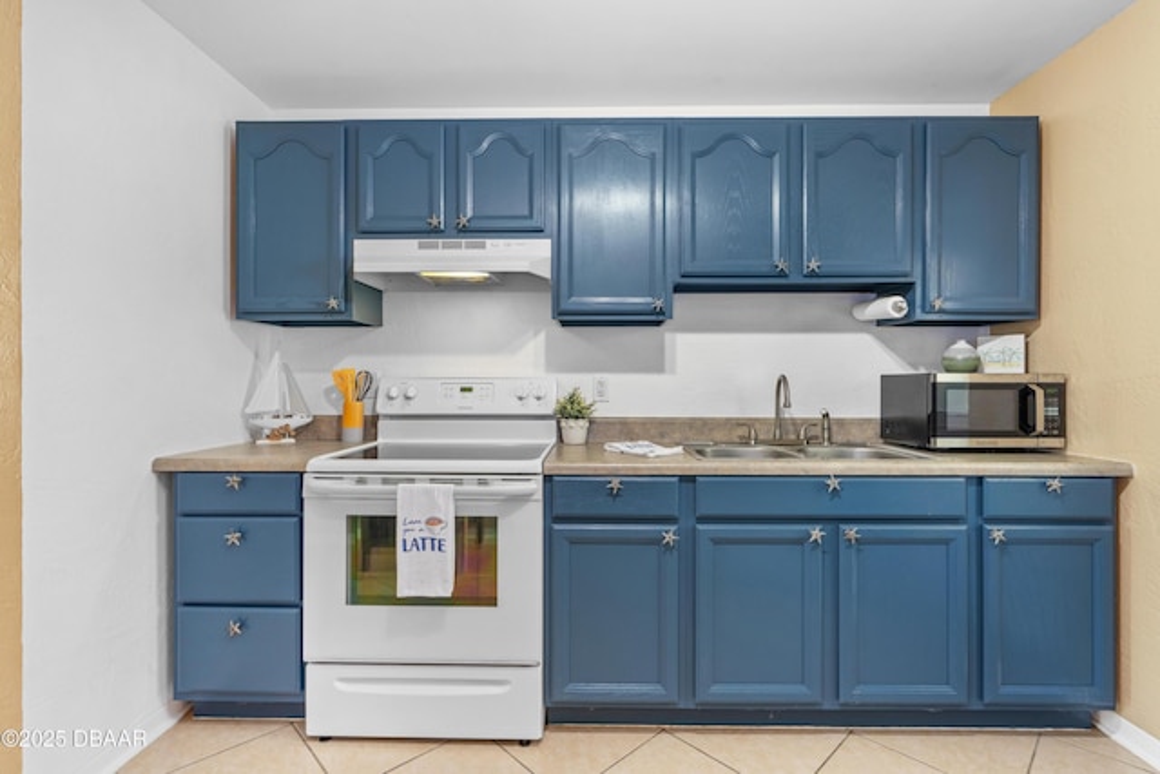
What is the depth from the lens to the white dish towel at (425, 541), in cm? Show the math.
Edge pixels: (425, 483), (425, 598)
Real size across the view ≈ 36.4 cm
Size in the image = 598 - 483 = 115 px
Focal length ≈ 620 px
Distance from the camera = focal length × real size / size in the image = 620 × 36.4 / 115 = 196.2 cm
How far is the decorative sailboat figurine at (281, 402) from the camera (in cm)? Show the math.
Edge pixels: (261, 370), (294, 438)
Real size across the view ≈ 31.7 cm
Size in the image = √((294 - 261)² + (438 - 370)²) = 76 px
Distance from the camera = focal length × real size / size in the image = 620 × 31.7 / 76 = 258.6 cm
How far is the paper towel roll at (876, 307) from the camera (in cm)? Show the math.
Edge pixels: (851, 311), (908, 306)
Real size across the view ≈ 22.5 cm
Size in the image = √((908 - 851)² + (311 - 306)²) = 57 px
Distance from the camera = focal length × real size / size in the image = 620 × 22.5 / 57 = 244.7 cm
